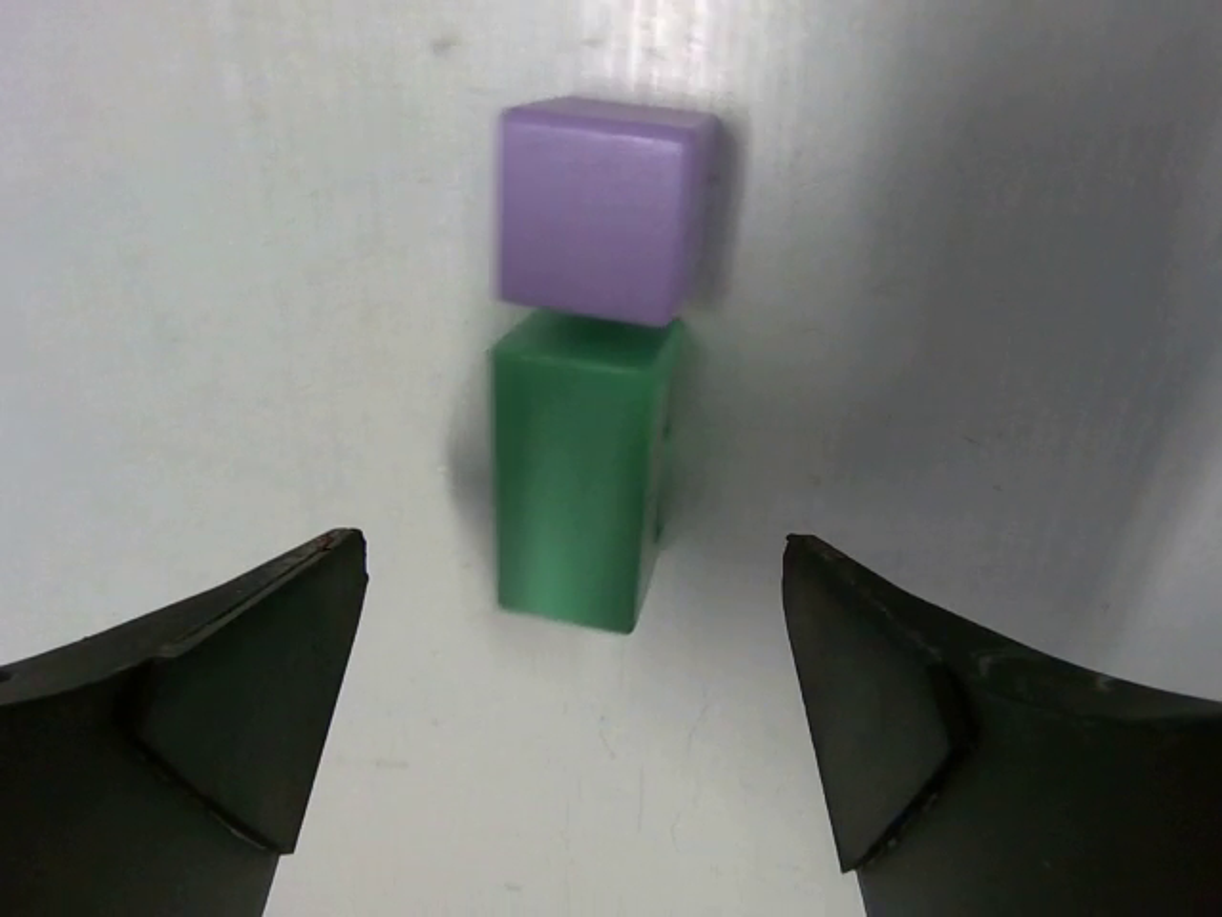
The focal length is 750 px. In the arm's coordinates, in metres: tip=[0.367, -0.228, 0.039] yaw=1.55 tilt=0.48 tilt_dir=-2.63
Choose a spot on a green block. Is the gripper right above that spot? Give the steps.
Green block: at (579, 383)
Spot straight below the gripper: (569, 550)
Gap right in the picture ≈ 0.004 m
Gap up in the picture ≈ 0.037 m
Picture right, in the arm's axes = (cos(yaw), sin(yaw)) = (cos(1.55), sin(1.55)) = (0.021, 1.000)
Picture up, in the arm's axes = (-sin(yaw), cos(yaw)) = (-1.000, 0.021)
Move = gap right * picture right + gap up * picture up = 0.004 * (0.021, 1.000) + 0.037 * (-1.000, 0.021) = (-0.037, 0.005) m
New position = tip + move = (0.367, -0.228) + (-0.037, 0.005) = (0.330, -0.223) m
Distance to move = sqrt((-0.037)^2 + 0.005^2) = 0.037 m
Lined up (within 0.02 m)? 0.037 >= 0.02, so no
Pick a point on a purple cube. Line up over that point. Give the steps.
Purple cube: at (604, 180)
Spot straight below the gripper: (569, 550)
Gap right in the picture ≈ 0.009 m
Gap up in the picture ≈ 0.070 m
Picture right, in the arm's axes = (cos(yaw), sin(yaw)) = (cos(1.55), sin(1.55)) = (0.021, 1.000)
Picture up, in the arm's axes = (-sin(yaw), cos(yaw)) = (-1.000, 0.021)
Move = gap right * picture right + gap up * picture up = 0.009 * (0.021, 1.000) + 0.070 * (-1.000, 0.021) = (-0.070, 0.010) m
New position = tip + move = (0.367, -0.228) + (-0.070, 0.010) = (0.297, -0.218) m
Distance to move = sqrt((-0.070)^2 + 0.010^2) = 0.071 m
Already lined up (within 0.02 m)? 0.071 >= 0.02, so no
